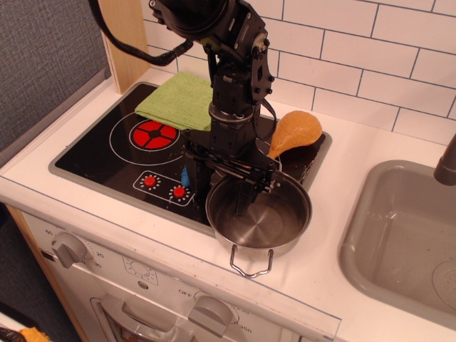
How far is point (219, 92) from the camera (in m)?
0.38
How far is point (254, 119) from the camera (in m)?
0.42
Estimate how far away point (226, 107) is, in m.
0.38
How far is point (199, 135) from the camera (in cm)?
43.1
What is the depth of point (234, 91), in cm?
36.7
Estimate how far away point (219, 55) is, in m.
0.38
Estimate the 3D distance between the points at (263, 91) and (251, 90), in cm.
2.3
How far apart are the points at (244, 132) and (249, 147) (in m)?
0.02
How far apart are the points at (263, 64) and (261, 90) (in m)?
0.03
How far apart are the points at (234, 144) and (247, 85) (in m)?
0.06
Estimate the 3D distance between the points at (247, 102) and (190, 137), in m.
0.07
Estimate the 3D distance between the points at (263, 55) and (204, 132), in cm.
11.4
